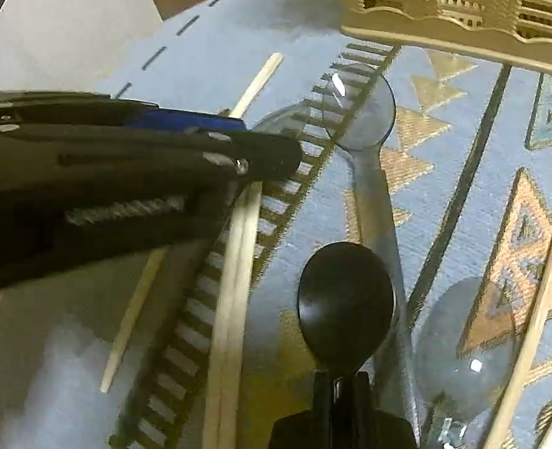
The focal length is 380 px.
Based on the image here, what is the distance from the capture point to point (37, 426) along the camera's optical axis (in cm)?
11.8

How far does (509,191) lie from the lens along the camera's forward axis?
4.54 inches

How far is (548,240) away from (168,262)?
0.132 metres

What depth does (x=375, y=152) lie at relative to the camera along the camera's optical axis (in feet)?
0.452

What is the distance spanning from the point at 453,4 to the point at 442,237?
115 millimetres

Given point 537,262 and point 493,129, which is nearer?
point 537,262

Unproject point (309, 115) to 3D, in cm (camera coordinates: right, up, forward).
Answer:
(1.3, 4.6, 15.6)

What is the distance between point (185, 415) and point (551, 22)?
21.2cm

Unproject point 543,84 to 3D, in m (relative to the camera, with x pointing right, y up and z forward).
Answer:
(0.116, 0.071, 0.137)

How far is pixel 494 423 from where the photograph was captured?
0.082 m

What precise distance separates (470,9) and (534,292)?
0.425 feet

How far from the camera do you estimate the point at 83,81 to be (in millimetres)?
431

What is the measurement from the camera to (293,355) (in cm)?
10.8

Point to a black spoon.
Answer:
(346, 307)

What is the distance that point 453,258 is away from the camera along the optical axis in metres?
0.109

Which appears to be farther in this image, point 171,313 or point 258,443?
point 171,313

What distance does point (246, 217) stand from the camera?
137 millimetres

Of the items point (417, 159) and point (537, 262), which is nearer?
point (537, 262)
